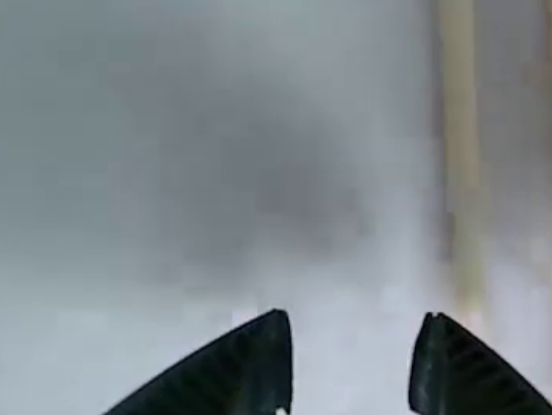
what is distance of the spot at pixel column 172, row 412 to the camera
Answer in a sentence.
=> That's 103 mm.
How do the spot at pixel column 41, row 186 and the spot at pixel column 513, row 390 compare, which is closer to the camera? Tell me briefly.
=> Going with the spot at pixel column 513, row 390.
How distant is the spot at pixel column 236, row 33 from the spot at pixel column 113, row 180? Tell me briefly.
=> About 39 mm.
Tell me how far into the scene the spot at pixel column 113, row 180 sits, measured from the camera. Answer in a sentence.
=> The spot at pixel column 113, row 180 sits about 146 mm away.
